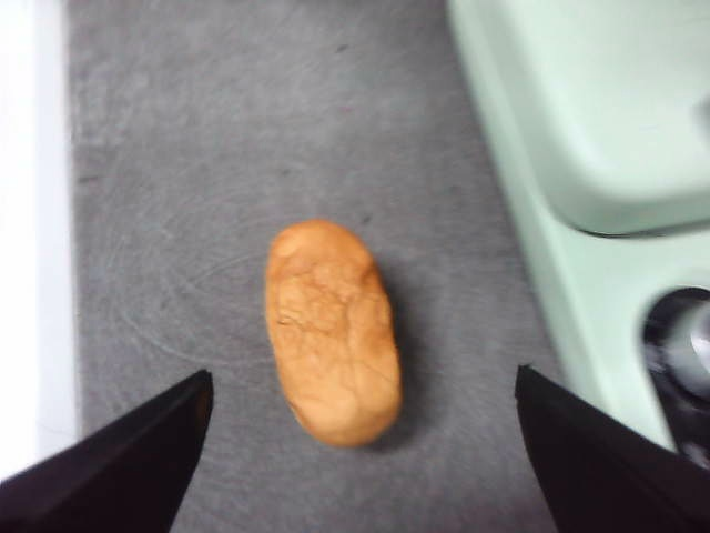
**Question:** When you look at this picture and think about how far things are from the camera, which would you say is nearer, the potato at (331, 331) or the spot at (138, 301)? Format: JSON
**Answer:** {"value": "potato at (331, 331)"}

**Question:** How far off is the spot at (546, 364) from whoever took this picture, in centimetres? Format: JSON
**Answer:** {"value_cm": 24.0}

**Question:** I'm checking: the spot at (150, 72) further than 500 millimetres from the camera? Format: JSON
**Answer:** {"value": false}

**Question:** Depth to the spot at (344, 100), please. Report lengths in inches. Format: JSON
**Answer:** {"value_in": 11.2}

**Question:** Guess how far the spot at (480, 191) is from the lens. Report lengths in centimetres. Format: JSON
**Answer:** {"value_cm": 27.0}

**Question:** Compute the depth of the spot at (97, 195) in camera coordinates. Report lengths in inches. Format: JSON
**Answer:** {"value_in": 10.1}

